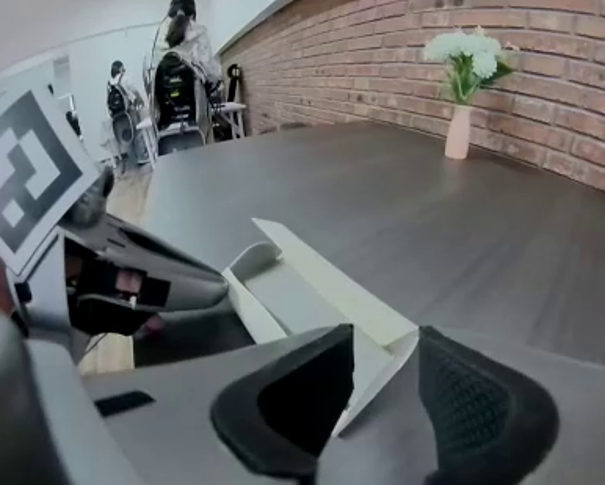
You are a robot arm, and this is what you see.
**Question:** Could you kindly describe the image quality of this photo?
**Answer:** The photo is evenly lit but somewhat soft and lacking in fine detail.

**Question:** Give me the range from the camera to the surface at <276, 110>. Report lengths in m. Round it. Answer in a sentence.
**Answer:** The camera sees the surface at <276, 110> at a depth of 1.86m.

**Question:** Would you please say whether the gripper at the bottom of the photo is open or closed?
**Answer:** The gripper is open, with a gap between its two black fingers.

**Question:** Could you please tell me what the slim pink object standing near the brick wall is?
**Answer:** A vase holding flowers

